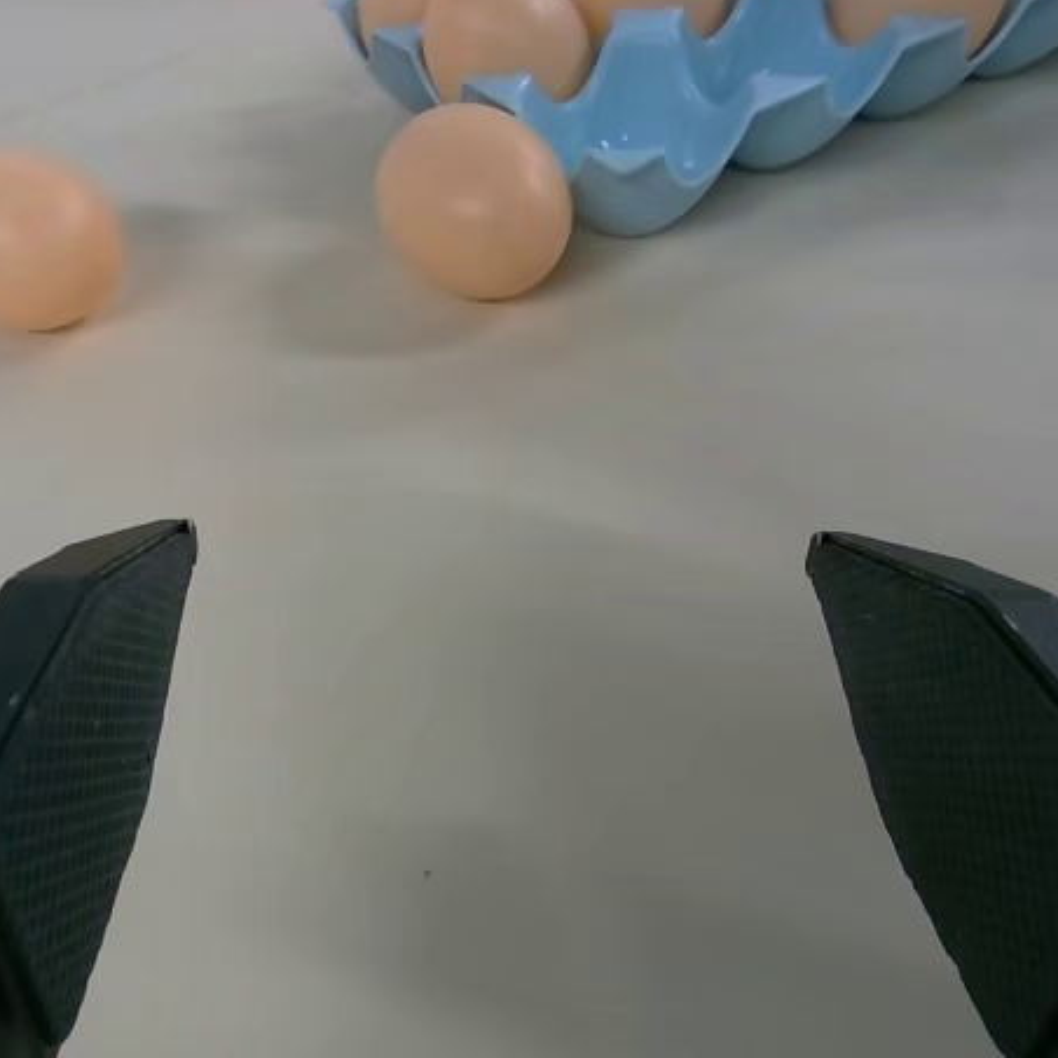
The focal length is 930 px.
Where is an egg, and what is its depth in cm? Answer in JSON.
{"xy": [473, 193], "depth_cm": 19.3}
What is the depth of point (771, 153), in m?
0.23
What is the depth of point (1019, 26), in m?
0.25
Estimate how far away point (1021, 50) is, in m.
0.26
